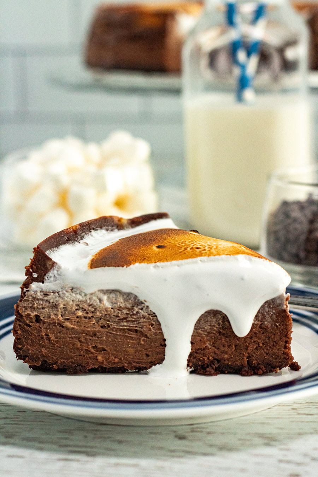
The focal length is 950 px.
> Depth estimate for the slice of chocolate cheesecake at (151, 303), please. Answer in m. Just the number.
0.362
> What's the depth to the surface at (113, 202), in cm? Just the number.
53.0
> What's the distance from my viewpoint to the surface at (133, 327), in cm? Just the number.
36.6
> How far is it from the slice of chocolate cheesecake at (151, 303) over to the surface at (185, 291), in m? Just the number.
0.014
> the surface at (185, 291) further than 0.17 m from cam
yes
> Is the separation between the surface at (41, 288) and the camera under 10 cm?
no
